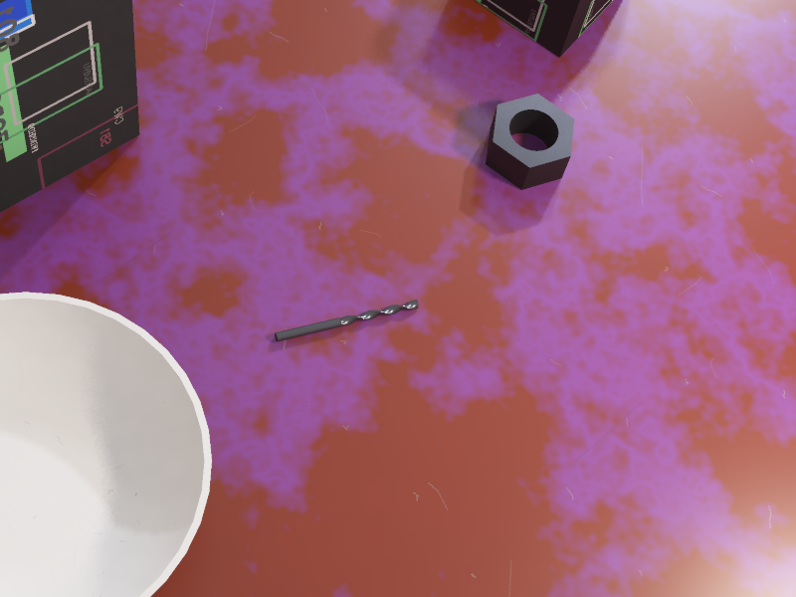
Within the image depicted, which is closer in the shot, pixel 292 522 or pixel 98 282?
pixel 292 522

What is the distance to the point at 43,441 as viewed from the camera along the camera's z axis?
628mm

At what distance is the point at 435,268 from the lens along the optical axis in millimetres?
697

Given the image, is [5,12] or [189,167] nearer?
[5,12]

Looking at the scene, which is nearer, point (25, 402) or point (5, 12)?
point (5, 12)

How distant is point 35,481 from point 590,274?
0.274 m

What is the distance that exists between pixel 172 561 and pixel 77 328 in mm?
116

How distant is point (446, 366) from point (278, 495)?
99 mm

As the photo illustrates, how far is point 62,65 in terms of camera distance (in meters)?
0.624

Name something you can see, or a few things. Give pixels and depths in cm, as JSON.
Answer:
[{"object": "nut", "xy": [538, 124], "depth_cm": 73.1}]

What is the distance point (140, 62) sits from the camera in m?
0.731

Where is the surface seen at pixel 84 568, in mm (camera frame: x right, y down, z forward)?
(-129, 111, 604)

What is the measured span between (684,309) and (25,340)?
30.4 centimetres

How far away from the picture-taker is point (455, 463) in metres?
0.651

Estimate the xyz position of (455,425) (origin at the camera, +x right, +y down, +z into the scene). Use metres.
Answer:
(0.026, 0.057, 0.660)

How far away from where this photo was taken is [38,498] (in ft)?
2.021

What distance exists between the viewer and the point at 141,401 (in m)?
0.630

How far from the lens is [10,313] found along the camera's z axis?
24.71 inches
